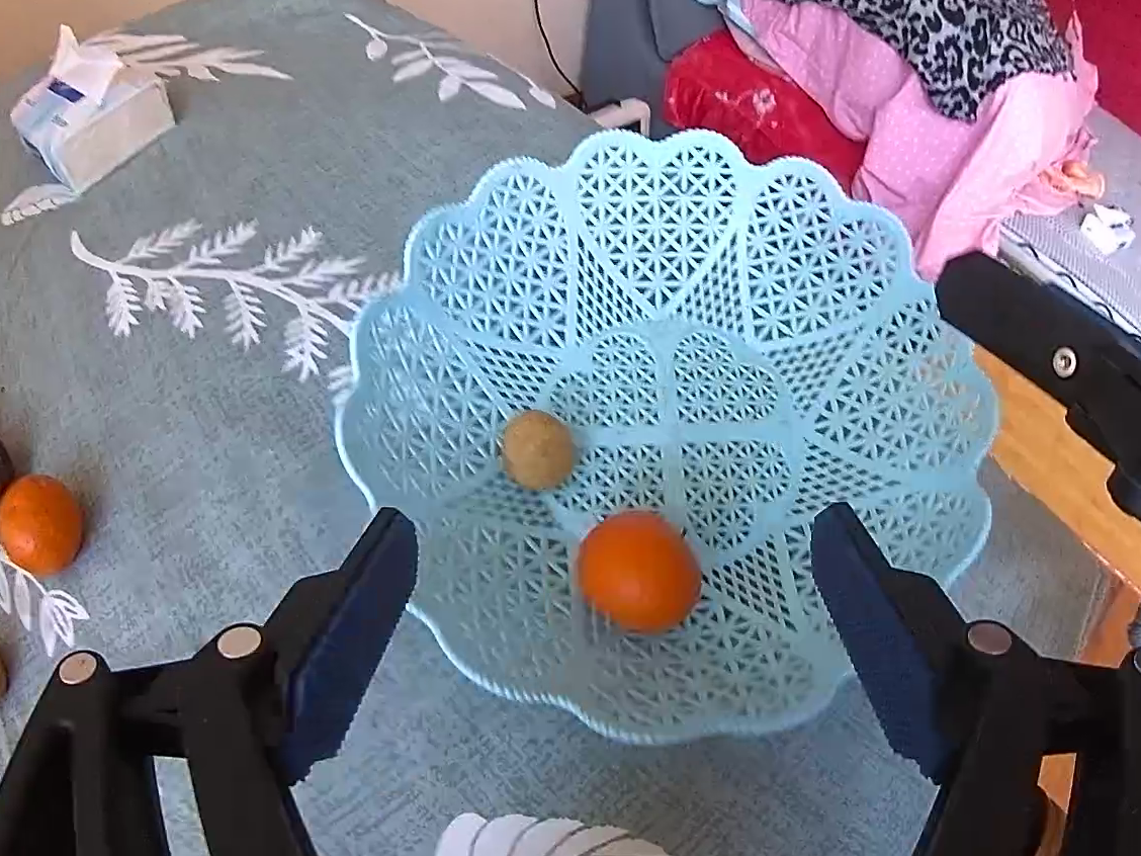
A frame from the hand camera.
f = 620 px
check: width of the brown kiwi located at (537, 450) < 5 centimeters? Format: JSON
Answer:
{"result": true}
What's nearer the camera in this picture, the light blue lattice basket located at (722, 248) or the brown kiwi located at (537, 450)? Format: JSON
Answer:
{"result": "brown kiwi"}
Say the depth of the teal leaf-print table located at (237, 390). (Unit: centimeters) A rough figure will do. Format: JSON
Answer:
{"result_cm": 23}
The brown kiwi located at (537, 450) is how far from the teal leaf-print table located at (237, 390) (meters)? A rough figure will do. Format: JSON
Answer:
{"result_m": 0.13}
